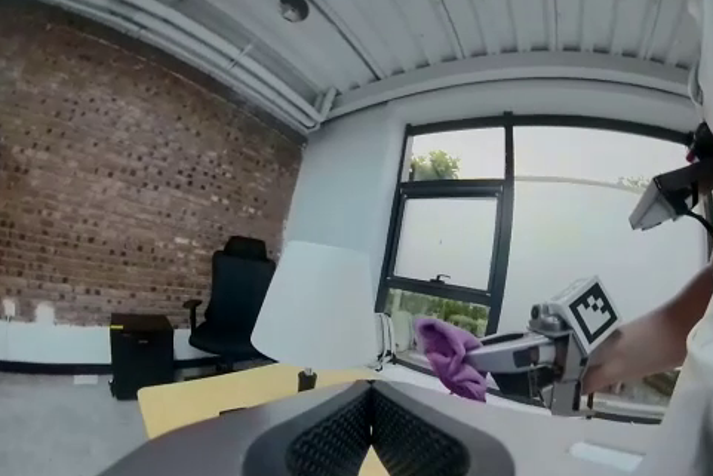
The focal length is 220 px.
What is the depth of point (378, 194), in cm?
176.8
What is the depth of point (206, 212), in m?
1.628
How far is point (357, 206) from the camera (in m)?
1.869
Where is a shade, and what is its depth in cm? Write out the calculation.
Pixel: (316, 306)
Endpoints: (311, 366), (332, 246)
Size in the image = sqrt((332 - 311)**2 + (366 - 246)**2) = 122 px
Physical size ~ 17.3 cm
Depth = focal length * physical size / size in the image = 220 * 17.3 / 122 = 31.2 cm
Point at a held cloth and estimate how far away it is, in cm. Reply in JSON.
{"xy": [449, 353], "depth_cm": 22.0}
